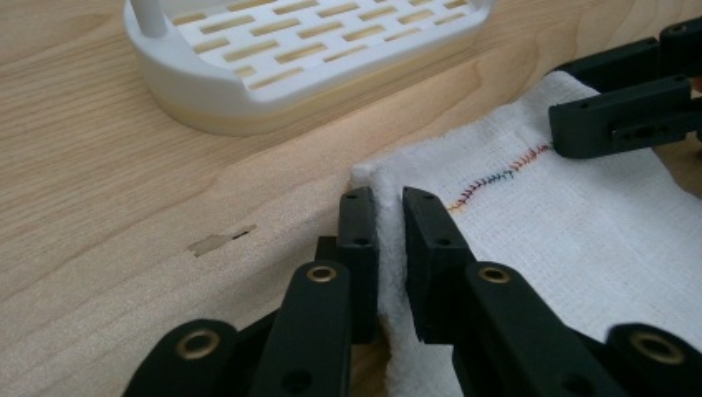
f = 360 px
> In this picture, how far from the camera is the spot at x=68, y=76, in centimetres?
Approximately 12.6 centimetres.
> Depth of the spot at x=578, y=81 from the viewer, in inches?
I'd say 5.3 inches.
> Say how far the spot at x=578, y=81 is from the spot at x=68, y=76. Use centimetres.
18.7 centimetres or so.
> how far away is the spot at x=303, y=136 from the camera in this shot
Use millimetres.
It's about 131 millimetres away.
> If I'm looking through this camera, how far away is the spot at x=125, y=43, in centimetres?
14.0 centimetres from the camera.
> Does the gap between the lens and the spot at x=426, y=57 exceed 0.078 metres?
yes
